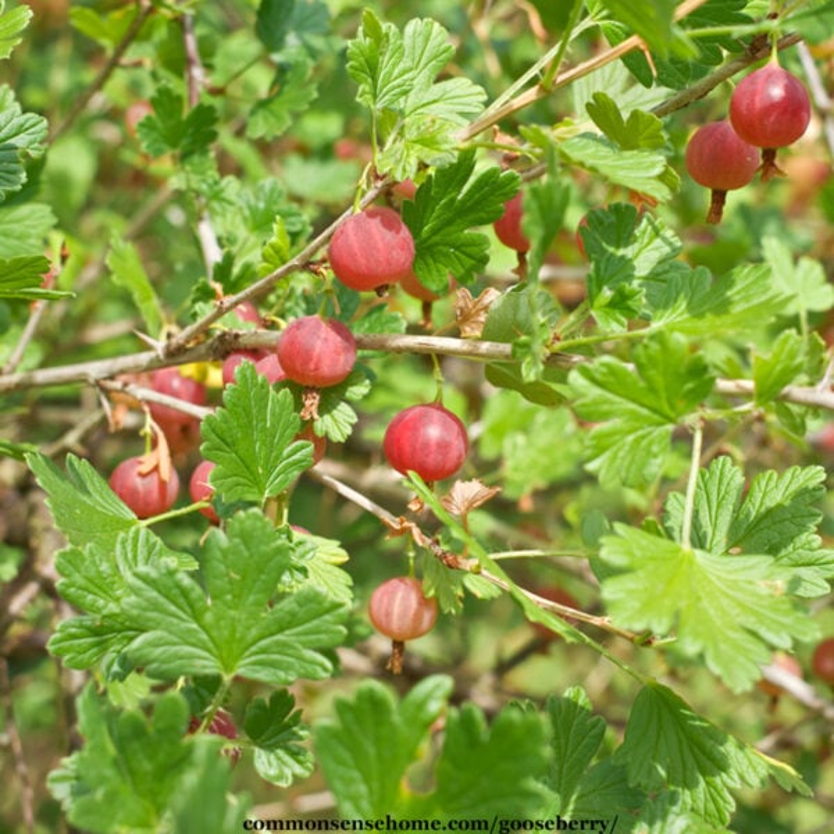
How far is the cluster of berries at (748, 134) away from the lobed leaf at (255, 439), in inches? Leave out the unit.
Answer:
3.9
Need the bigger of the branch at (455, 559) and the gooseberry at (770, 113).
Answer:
branch
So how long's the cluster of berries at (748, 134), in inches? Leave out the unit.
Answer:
1.1
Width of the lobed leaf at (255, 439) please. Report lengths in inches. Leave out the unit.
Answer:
0.7
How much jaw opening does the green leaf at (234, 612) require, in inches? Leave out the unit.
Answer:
1.3
